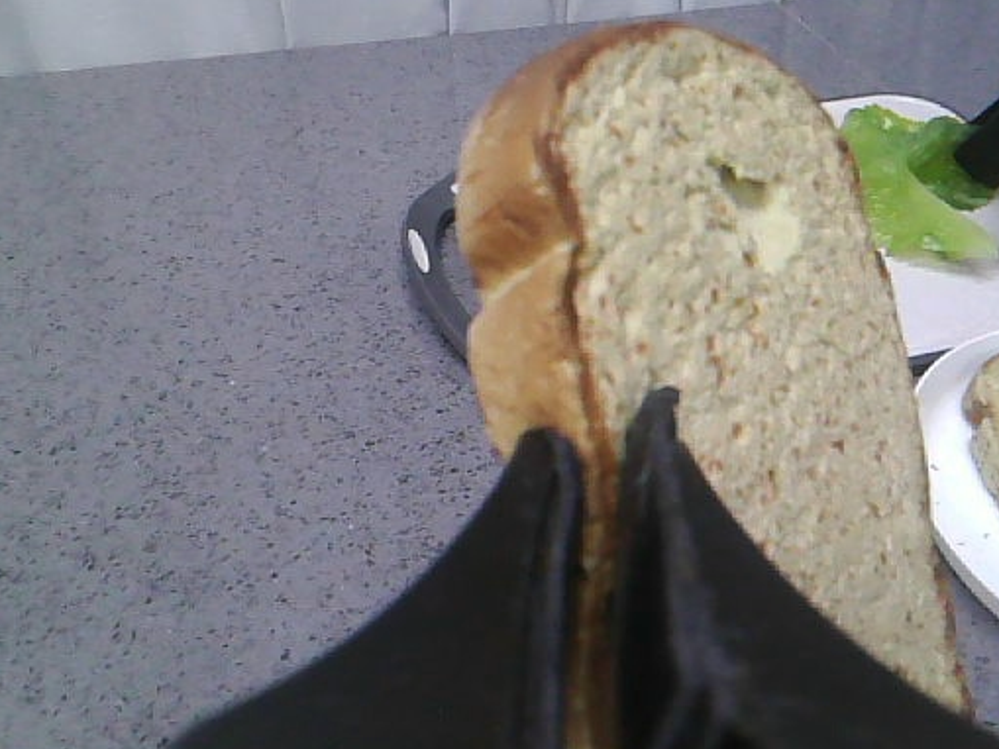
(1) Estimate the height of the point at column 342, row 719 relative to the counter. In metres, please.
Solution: 0.232 m
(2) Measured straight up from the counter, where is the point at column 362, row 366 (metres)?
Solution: 0.000 m
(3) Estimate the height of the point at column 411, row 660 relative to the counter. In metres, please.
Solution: 0.226 m
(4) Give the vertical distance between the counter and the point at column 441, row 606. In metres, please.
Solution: 0.221 m
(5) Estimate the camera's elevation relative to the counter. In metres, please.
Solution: 0.290 m
